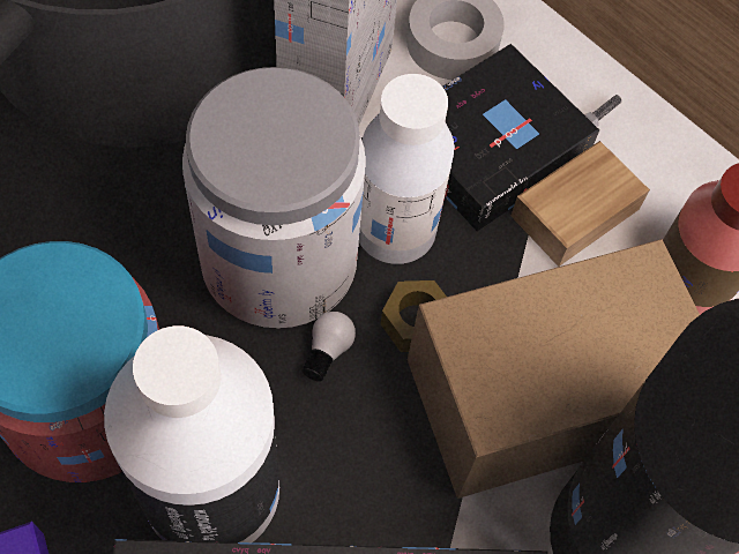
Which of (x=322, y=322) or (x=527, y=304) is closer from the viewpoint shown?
(x=527, y=304)

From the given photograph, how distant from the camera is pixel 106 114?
22.63 inches

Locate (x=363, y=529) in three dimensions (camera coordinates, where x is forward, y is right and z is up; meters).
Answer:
(0.514, -0.003, -0.120)

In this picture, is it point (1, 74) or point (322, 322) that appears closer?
point (322, 322)

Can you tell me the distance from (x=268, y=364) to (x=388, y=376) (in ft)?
0.201

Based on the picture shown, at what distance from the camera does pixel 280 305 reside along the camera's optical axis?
528mm

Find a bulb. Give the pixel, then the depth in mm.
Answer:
(328,343), 536 mm

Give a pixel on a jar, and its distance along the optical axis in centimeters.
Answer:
(275,194), 45.6 centimeters

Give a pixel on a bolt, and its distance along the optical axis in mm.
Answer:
[604,110], 624 mm

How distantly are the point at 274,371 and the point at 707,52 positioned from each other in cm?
59.3

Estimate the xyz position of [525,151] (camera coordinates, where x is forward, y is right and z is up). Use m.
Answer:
(0.584, 0.084, 0.067)

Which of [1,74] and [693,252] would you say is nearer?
[693,252]

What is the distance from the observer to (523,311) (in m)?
0.496

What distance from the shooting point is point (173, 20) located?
0.516 metres

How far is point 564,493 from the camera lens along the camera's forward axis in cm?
50.5

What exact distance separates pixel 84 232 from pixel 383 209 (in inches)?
6.56

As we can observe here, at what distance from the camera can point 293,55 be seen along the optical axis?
0.529 metres

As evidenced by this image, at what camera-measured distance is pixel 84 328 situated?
0.451 m

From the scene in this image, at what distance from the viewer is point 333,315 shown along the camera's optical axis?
0.541 meters

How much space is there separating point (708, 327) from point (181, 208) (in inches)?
12.65
